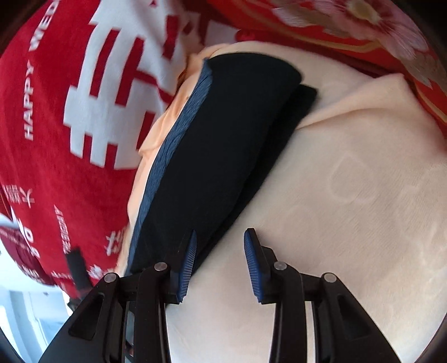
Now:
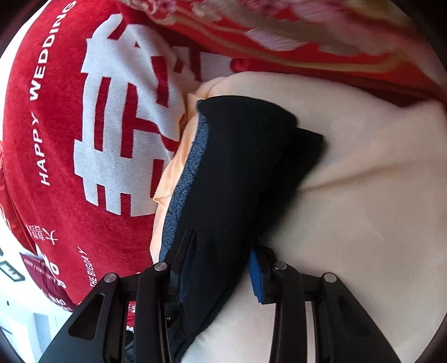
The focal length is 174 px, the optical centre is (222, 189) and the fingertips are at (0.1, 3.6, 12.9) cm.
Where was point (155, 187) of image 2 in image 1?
[142, 139]
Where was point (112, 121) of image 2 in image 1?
[113, 71]
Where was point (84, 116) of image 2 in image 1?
[84, 64]
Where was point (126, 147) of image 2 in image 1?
[122, 96]
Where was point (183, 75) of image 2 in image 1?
[190, 37]
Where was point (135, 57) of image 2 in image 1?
[149, 13]
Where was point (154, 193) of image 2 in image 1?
[140, 145]
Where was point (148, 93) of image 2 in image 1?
[154, 47]
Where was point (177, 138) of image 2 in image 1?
[173, 93]
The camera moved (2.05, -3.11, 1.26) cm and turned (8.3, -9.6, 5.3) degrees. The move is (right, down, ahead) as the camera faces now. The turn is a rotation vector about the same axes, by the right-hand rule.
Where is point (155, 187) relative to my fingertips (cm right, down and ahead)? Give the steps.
Match in image 1: (142, 139)
Lens distortion: too large to triangulate
Estimated depth ≈ 28.2 cm
Right of the camera ≈ -11.4 cm
Down from the camera ≈ -0.3 cm
From the fingertips = (right, down, depth) − fingertips = (-11.4, -0.3, 28.2) − (0.1, 3.6, 12.9) = (-11.5, -3.9, 15.3) cm
Would the fingertips close on that exact spot? no
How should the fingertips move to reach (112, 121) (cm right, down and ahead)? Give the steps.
Match in image 1: (113, 71)
Lens distortion: too large to triangulate
Estimated depth ≈ 20.0 cm
Right of the camera ≈ -15.8 cm
Down from the camera ≈ -9.7 cm
From the fingertips = (right, down, depth) − fingertips = (-15.8, -9.7, 20.0) − (0.1, 3.6, 12.9) = (-15.9, -13.3, 7.1) cm
Would the fingertips close on that exact spot? no
